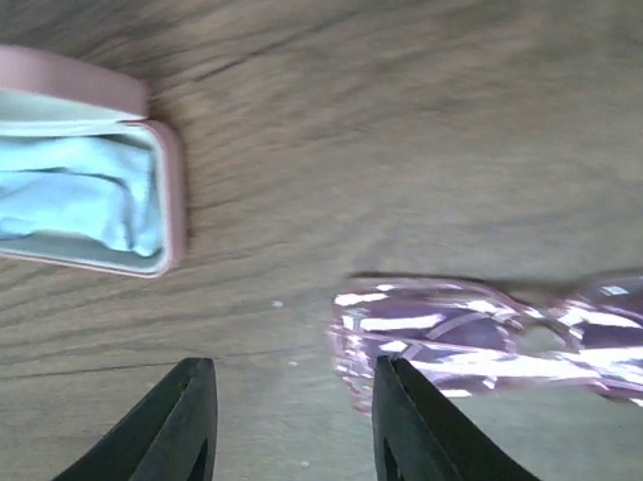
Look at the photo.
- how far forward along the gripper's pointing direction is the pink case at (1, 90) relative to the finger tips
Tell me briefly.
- 0.085 m along the approach axis.
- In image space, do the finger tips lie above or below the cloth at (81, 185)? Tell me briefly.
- In the photo, the finger tips are below the cloth at (81, 185).
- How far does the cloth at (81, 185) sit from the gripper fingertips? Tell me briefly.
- 0.178 m, roughly.
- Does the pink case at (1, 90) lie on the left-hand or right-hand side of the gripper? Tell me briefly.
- Left.
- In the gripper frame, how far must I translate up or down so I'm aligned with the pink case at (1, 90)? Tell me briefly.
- Target offset 0.036 m up.
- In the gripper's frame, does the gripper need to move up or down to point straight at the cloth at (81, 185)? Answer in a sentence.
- The gripper should go down.
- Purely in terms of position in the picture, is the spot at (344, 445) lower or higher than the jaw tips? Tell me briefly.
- The spot at (344, 445) is lower in the picture.
